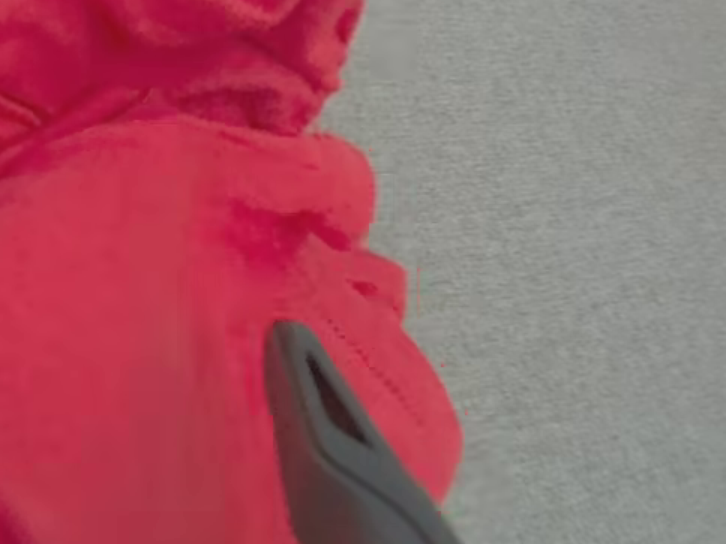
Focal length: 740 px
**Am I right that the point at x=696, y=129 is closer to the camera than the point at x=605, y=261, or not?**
No.

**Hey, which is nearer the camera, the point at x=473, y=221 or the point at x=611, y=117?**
The point at x=473, y=221.

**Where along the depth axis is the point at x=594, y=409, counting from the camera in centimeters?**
23.8 cm.

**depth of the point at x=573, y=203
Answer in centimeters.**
26.7 cm.

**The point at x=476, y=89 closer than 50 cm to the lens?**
Yes.

